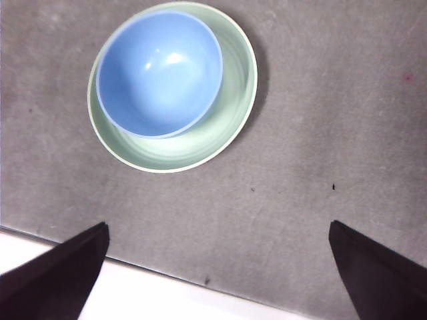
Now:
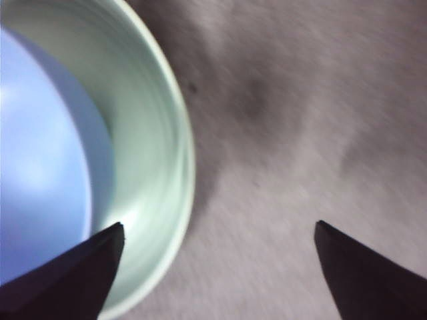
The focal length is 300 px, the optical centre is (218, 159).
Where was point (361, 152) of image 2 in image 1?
[335, 79]
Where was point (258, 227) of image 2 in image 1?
[287, 121]
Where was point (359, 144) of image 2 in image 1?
[333, 75]
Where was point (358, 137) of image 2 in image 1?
[332, 72]
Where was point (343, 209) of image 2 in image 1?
[329, 106]
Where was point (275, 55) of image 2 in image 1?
[291, 42]
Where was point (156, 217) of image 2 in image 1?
[234, 117]
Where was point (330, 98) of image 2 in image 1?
[317, 57]
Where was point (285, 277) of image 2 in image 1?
[303, 146]
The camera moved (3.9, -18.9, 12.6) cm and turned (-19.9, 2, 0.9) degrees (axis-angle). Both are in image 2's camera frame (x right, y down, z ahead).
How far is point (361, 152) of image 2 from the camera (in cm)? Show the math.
Same point in image 1: (335, 79)
Lens distortion: small
With the camera's turn undone = (335, 79) rotated by (19.9, -2, -0.9) degrees = (340, -50)
Shift in y = -50 - 152 = -202 px
Pixels from centre = -50 - 159 = -209 px
Depth = (focal length * move down - pixels from centre * move ahead) / shift = (300 * (-18.9) - (-209) * 12.6) / (-202) = (-5670 - (-2633.4)) / (-202) = -3036.6 / (-202) = 15.0 cm
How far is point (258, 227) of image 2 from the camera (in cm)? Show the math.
Same point in image 1: (287, 121)
Lens distortion: small
With the camera's turn undone = (287, 121) rotated by (19.9, -2, -0.9) degrees = (282, 5)
Shift in y = 5 - 227 = -222 px
Pixels from centre = 5 - 159 = -154 px
Depth = (focal length * move down - pixels from centre * move ahead) / shift = (300 * (-18.9) - (-154) * 12.6) / (-222) = (-5670 - (-1940.4)) / (-222) = -3729.6 / (-222) = 16.8 cm
